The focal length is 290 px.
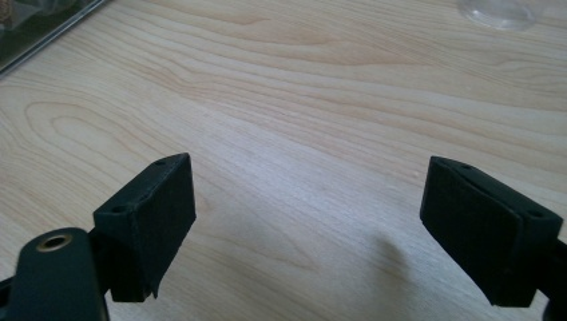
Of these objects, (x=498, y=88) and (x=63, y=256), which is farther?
(x=498, y=88)

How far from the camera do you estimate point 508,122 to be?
5.71 inches

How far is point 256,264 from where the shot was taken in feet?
0.362

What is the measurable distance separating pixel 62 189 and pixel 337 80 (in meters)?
0.146

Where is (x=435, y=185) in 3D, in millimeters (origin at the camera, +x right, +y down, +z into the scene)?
(46, 8, 88)

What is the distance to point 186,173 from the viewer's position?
0.091 metres

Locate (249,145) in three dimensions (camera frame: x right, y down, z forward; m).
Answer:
(-0.016, -0.007, 0.140)

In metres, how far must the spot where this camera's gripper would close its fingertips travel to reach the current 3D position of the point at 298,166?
0.021

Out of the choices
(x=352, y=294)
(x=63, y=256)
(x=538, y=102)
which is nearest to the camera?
(x=63, y=256)

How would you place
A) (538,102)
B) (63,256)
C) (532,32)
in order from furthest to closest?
(532,32), (538,102), (63,256)

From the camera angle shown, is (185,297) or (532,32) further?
(532,32)

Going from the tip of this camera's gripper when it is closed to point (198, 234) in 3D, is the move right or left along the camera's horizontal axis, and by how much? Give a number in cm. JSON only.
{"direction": "left", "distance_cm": 4.3}

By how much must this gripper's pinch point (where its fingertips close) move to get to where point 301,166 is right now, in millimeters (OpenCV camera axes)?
(0, -4, 21)

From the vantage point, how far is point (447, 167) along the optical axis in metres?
0.083

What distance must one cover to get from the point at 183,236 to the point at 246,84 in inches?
3.94

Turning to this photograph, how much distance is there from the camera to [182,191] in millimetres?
88

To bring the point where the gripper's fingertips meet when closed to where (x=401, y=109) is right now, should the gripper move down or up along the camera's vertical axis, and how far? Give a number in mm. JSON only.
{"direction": "up", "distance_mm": 33}

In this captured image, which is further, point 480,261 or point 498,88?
point 498,88

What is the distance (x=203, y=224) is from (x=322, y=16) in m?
0.158

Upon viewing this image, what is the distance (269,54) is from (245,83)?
29 millimetres

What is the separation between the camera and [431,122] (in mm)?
146

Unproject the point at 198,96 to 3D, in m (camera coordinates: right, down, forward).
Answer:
(-0.046, -0.035, 0.159)

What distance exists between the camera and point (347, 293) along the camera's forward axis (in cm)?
10.4

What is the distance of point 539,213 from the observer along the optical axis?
6.2 cm

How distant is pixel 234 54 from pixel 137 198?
134 mm

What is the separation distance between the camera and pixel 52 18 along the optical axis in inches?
7.25

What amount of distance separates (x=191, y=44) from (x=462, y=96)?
0.161 metres
